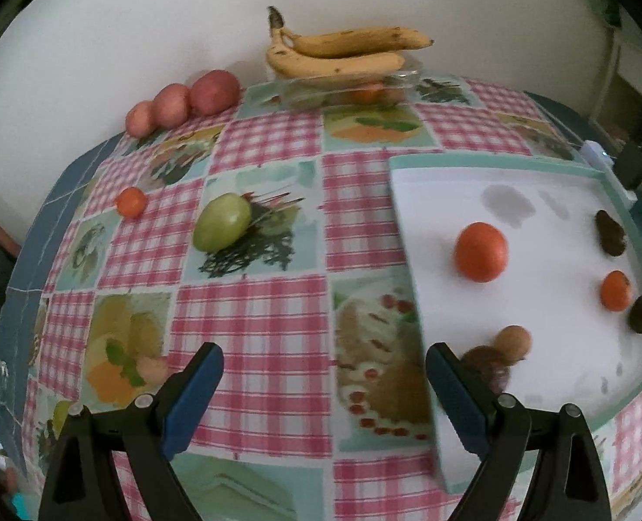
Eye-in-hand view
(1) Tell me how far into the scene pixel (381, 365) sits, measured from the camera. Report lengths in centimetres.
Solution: 15.3
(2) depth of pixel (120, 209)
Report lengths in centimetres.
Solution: 23.4
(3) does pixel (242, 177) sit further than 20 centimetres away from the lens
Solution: yep
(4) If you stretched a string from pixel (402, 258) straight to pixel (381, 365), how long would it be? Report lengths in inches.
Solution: 3.0
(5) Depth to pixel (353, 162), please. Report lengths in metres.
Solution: 0.237
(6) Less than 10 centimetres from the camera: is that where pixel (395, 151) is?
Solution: nope
